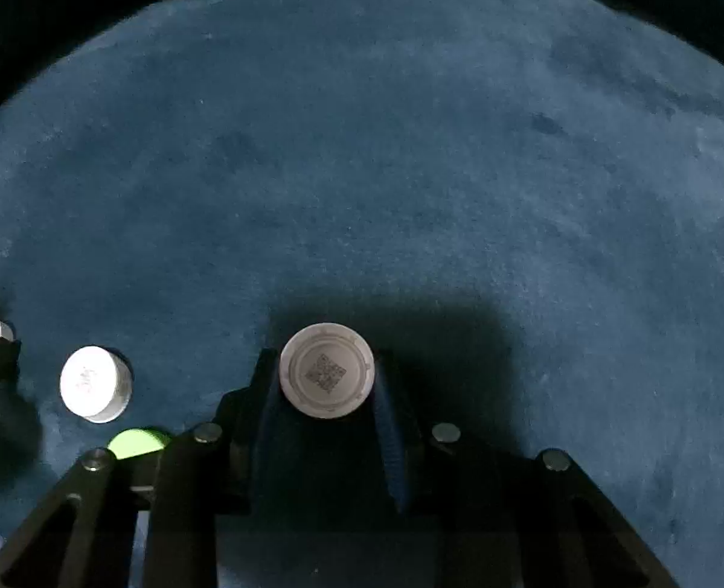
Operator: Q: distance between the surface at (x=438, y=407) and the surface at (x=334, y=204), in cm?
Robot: 8.4 cm
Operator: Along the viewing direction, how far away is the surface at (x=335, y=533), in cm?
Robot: 10.4 cm
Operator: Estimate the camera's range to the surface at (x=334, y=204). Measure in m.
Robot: 0.141 m
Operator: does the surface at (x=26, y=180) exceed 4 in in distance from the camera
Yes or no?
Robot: yes
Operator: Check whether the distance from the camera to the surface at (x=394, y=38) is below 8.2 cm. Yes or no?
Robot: no
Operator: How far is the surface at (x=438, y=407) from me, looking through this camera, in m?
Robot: 0.118 m
